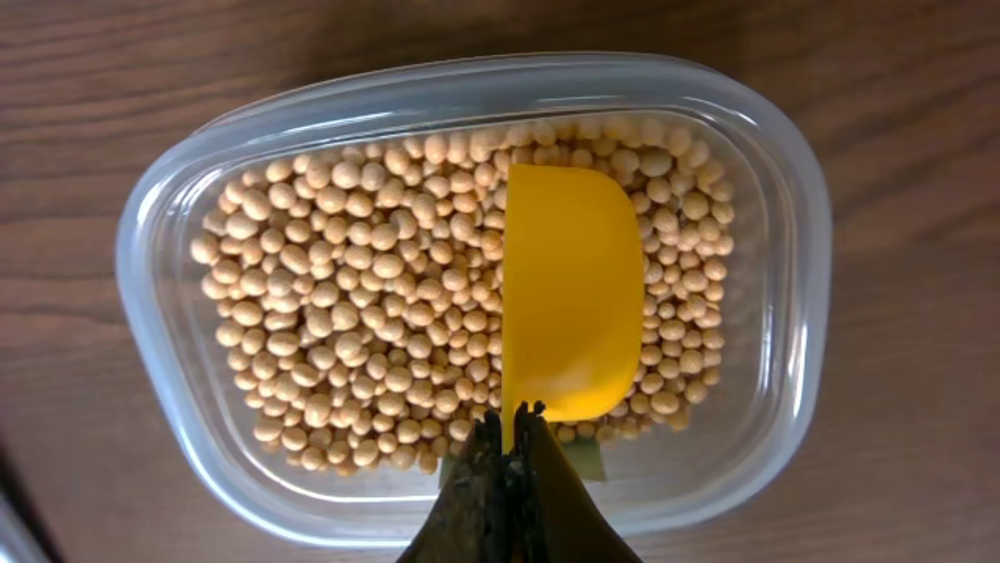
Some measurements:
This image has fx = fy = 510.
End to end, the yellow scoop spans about 2.3 inches.
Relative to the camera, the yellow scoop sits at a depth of 4.4 inches.
